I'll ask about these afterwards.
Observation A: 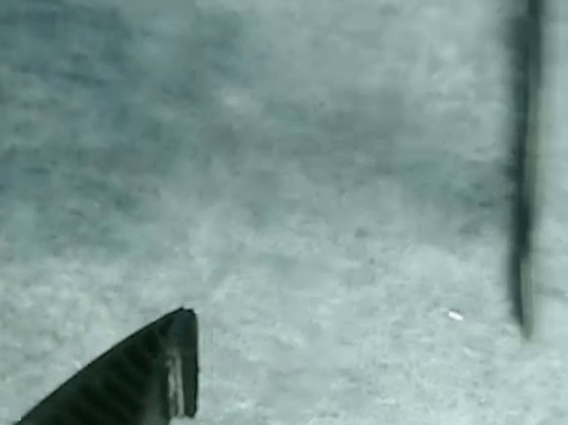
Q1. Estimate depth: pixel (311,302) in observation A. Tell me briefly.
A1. 139 millimeters from the camera.

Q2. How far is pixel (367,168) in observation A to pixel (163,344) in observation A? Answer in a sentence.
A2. My estimate is 51 millimeters.

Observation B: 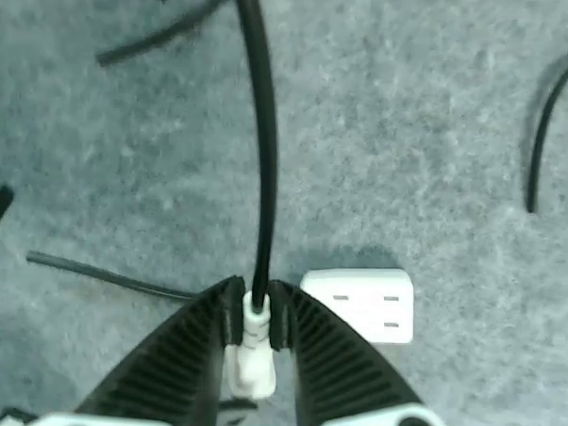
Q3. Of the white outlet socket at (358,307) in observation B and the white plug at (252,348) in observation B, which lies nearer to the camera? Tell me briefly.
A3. Looks like the white plug.

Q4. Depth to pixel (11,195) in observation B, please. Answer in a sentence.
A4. The camera is 125 millimeters from pixel (11,195) in observation B.

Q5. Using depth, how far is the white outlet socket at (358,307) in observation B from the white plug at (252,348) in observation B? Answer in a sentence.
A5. My estimate is 74 millimeters.

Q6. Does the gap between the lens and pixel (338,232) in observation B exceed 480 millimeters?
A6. No

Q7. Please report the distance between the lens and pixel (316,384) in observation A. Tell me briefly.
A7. Roughly 146 millimeters.

